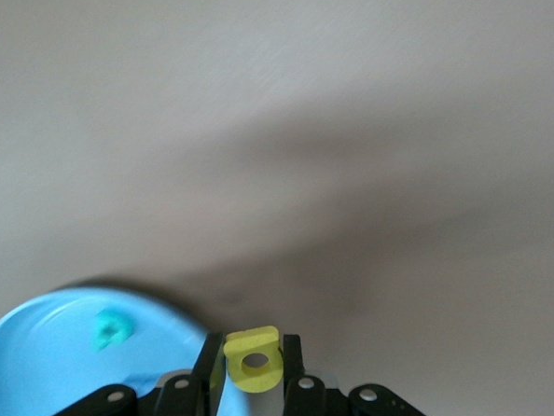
line length the spot at pixel (156, 46) to the spot at pixel (164, 142) (m): 0.054
measured depth of the blue plate near (39, 372) (m): 0.267
the spot at pixel (363, 288) depth (from camera) (m): 0.239
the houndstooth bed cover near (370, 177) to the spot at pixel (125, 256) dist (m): Houndstooth bed cover not found
